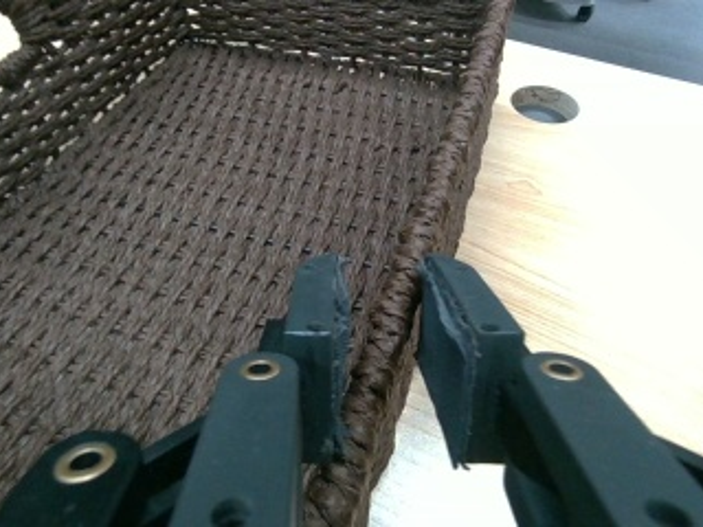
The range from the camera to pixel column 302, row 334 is 8 centimetres.
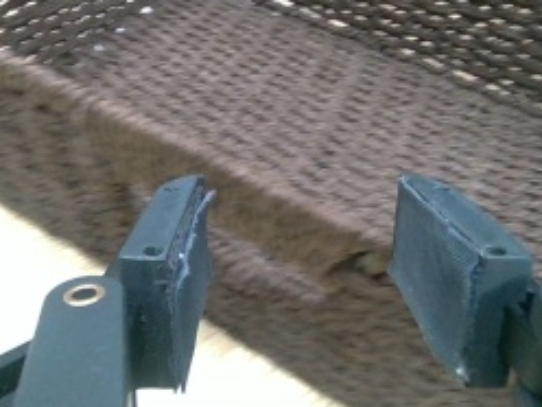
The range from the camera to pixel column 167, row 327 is 7 centimetres.
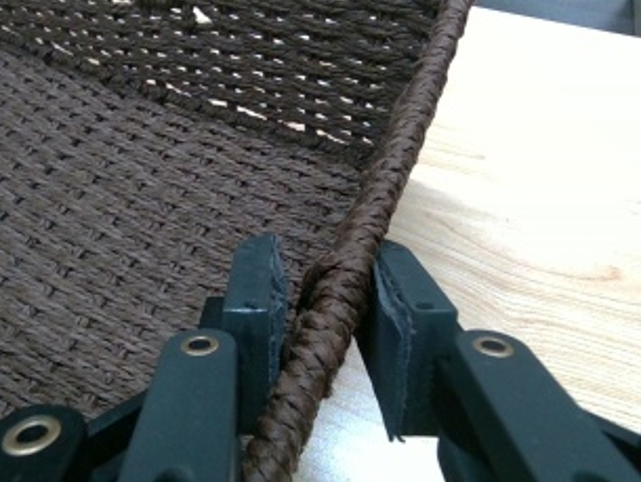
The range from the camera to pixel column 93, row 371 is 18 centimetres.
